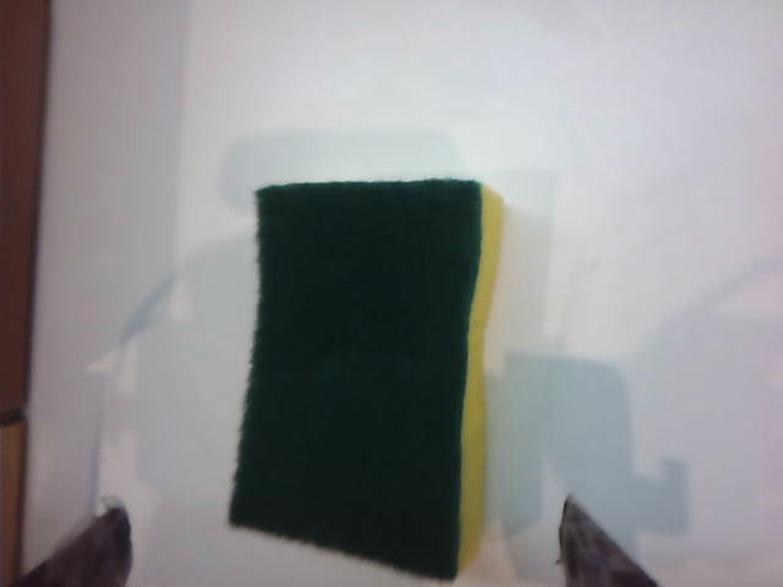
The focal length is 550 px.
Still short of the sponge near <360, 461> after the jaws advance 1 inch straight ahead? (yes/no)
Yes
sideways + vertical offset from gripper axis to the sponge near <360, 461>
0.1 inches left / 1.6 inches down
